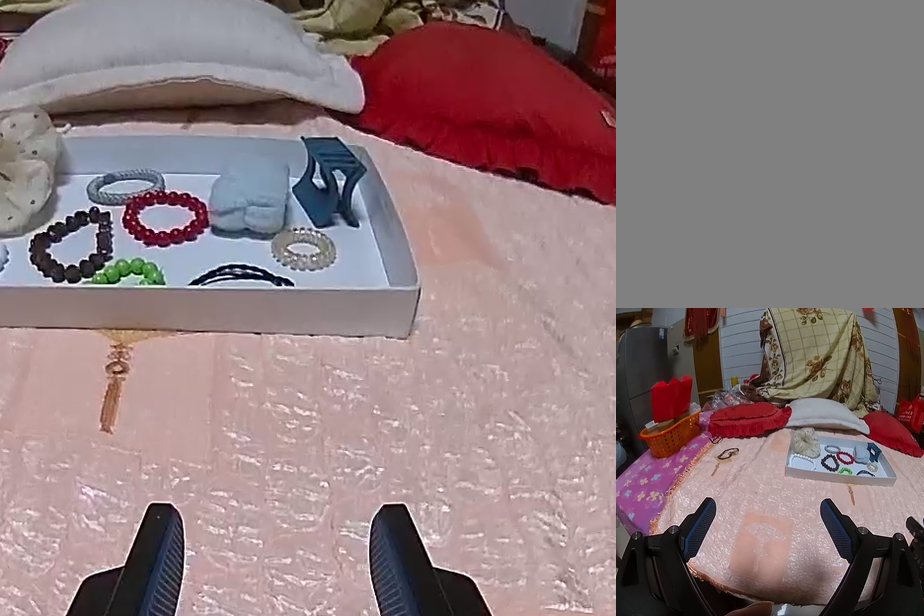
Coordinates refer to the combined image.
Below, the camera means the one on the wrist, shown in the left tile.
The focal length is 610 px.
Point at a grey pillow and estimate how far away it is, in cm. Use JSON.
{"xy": [161, 58], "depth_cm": 52.8}
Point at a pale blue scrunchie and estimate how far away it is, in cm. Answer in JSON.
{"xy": [255, 197], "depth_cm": 38.5}
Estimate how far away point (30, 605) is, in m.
0.206
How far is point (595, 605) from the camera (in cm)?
21.3
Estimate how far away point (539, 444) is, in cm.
28.0
